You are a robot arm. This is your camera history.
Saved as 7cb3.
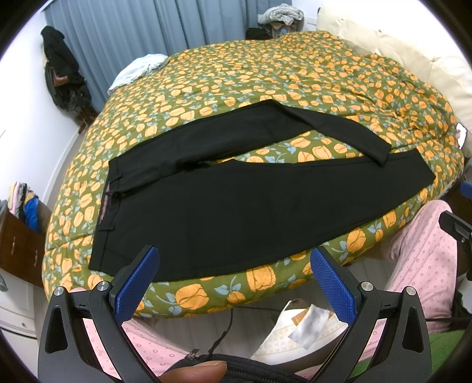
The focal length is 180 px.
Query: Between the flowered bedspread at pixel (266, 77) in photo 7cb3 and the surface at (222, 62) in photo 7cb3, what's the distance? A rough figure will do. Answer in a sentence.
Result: Going straight from the flowered bedspread at pixel (266, 77) in photo 7cb3 to the surface at (222, 62) in photo 7cb3 covers 357 mm.
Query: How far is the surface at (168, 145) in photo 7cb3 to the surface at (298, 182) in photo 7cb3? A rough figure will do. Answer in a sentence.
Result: A straight line from the surface at (168, 145) in photo 7cb3 to the surface at (298, 182) in photo 7cb3 would be 343 mm long.
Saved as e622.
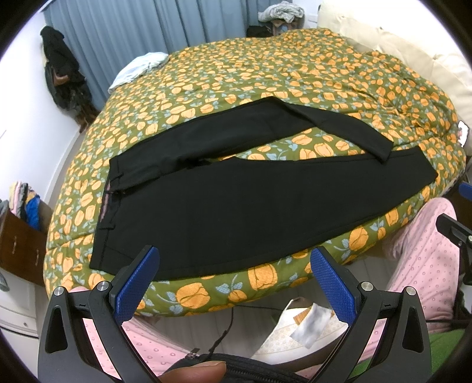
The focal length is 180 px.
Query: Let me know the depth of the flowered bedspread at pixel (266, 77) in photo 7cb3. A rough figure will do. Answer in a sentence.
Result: Relative to the camera, the flowered bedspread at pixel (266, 77) in photo 7cb3 sits at a depth of 719 mm.
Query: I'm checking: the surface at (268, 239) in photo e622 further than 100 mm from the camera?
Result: yes
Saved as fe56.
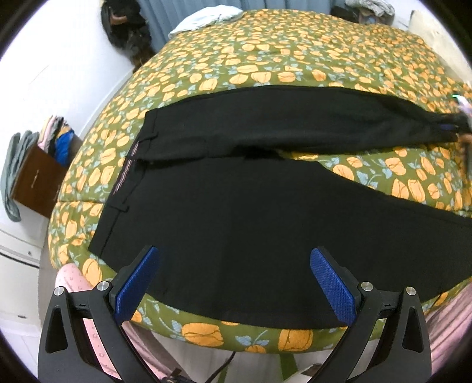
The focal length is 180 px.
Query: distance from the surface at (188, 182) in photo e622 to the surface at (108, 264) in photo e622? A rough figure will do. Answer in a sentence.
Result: Taking depth into account, the surface at (188, 182) in photo e622 and the surface at (108, 264) in photo e622 are 240 mm apart.
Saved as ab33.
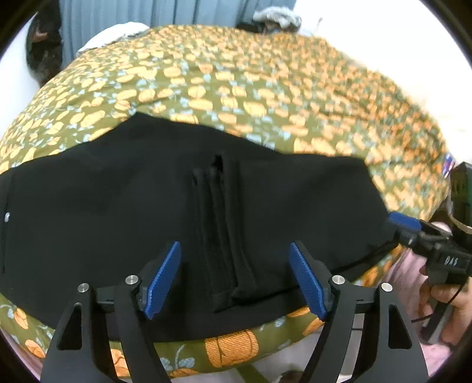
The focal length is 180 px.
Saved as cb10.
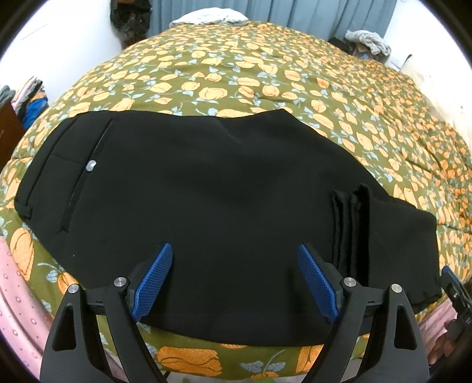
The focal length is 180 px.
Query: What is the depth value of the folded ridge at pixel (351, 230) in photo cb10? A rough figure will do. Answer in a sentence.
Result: The camera is separated from the folded ridge at pixel (351, 230) in photo cb10 by 149 mm.
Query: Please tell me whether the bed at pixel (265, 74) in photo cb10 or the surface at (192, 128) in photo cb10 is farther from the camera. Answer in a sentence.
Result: For the bed at pixel (265, 74) in photo cb10 versus the surface at (192, 128) in photo cb10, the deeper object is the bed at pixel (265, 74) in photo cb10.
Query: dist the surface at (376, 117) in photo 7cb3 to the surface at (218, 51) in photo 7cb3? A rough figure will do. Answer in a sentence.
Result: Between the surface at (376, 117) in photo 7cb3 and the surface at (218, 51) in photo 7cb3, the distance is 1215 mm.
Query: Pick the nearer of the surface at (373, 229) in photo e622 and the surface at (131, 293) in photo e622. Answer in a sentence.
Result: Between the surface at (373, 229) in photo e622 and the surface at (131, 293) in photo e622, the lens is nearest to the surface at (131, 293) in photo e622.
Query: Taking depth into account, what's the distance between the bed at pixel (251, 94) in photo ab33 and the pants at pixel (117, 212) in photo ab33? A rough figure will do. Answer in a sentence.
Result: The straight-line distance between the bed at pixel (251, 94) in photo ab33 and the pants at pixel (117, 212) in photo ab33 is 355 mm.
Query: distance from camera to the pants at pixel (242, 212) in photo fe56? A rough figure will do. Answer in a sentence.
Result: Judging by eye, the pants at pixel (242, 212) in photo fe56 is 229 mm from the camera.
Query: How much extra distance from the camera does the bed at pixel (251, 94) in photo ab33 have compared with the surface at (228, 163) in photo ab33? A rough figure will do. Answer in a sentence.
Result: The bed at pixel (251, 94) in photo ab33 sits deeper in the scene than the surface at (228, 163) in photo ab33, by 188 mm.
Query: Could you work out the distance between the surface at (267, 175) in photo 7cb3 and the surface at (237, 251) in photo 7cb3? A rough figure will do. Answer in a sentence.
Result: The distance from the surface at (267, 175) in photo 7cb3 to the surface at (237, 251) in photo 7cb3 is 163 mm.
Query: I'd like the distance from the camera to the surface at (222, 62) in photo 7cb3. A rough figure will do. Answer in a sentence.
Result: The z-distance from the camera to the surface at (222, 62) in photo 7cb3 is 880 mm.
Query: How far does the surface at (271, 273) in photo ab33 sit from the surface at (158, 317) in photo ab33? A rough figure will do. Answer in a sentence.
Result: Between the surface at (158, 317) in photo ab33 and the surface at (271, 273) in photo ab33, the distance is 103 mm.
